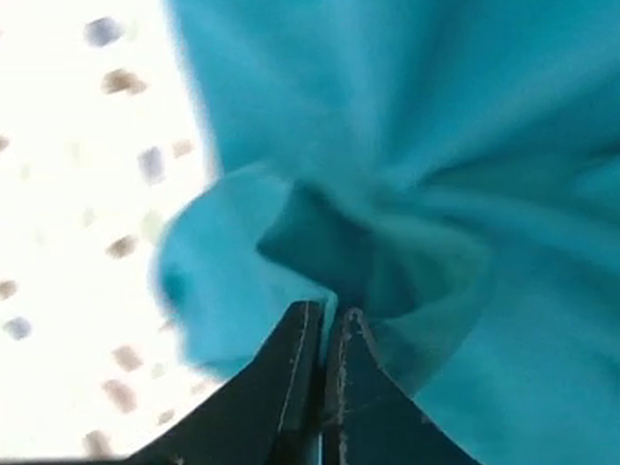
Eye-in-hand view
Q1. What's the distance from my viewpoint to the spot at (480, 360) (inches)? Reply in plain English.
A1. The distance from the camera to the spot at (480, 360) comes out to 8.6 in.

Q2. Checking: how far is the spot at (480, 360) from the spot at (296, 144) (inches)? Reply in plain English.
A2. The segment joining the spot at (480, 360) and the spot at (296, 144) has a length of 3.7 in.

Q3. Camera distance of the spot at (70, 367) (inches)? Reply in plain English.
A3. The spot at (70, 367) is at a depth of 13.8 in.

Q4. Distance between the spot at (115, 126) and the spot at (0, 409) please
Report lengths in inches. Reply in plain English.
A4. The distance separating the spot at (115, 126) and the spot at (0, 409) is roughly 7.1 in.

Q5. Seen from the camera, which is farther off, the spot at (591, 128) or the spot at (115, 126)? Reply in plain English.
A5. Of the spot at (591, 128) and the spot at (115, 126), the more distant from the viewpoint is the spot at (115, 126).

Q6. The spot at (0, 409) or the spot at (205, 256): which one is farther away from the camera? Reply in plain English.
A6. Between the spot at (205, 256) and the spot at (0, 409), the one that lies farther from the camera is the spot at (0, 409).

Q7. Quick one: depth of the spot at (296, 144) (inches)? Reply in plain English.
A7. Relative to the camera, the spot at (296, 144) sits at a depth of 9.6 in.

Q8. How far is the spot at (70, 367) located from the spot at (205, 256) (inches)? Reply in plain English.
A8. The spot at (70, 367) and the spot at (205, 256) are 5.9 in apart.

